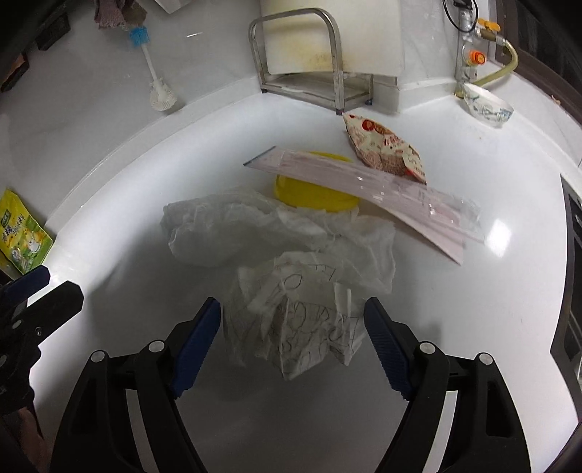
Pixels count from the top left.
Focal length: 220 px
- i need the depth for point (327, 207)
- 0.151 metres.
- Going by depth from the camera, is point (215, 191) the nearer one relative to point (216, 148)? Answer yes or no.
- Yes.
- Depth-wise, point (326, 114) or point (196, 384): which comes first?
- Point (196, 384).
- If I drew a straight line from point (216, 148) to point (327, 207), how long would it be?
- 0.191 metres.
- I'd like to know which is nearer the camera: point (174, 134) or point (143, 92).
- Point (143, 92).
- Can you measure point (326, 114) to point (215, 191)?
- 0.196 metres.
